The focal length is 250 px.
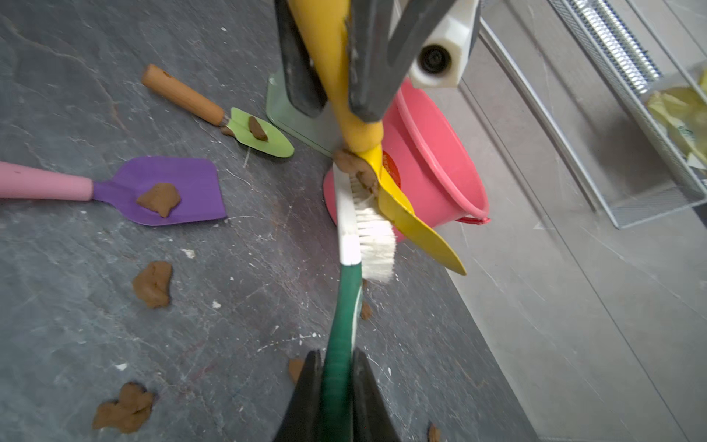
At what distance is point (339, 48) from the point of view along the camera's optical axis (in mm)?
72

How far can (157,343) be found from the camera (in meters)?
0.190

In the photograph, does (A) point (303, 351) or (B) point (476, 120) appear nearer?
(A) point (303, 351)

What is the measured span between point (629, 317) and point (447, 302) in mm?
319

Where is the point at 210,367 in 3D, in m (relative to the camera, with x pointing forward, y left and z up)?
(0.207, 0.108, -0.114)

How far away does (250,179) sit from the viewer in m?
0.318

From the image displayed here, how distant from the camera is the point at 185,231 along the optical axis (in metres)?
0.239

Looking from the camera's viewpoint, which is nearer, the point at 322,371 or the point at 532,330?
the point at 322,371

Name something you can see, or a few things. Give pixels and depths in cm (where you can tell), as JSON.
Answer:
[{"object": "bucket", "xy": [431, 153]}, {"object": "brush", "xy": [372, 236], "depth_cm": 11.5}]

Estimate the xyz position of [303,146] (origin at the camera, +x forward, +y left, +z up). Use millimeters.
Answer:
(425, 63, 120)

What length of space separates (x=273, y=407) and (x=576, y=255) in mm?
597

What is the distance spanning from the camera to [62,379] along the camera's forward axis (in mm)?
153

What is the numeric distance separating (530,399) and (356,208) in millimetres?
743

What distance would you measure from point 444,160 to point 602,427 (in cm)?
62.4

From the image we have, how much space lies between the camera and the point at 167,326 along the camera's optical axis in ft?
0.652

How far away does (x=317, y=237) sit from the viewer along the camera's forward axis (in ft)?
1.158

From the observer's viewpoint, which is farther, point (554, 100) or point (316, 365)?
point (554, 100)

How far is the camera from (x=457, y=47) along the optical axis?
132mm
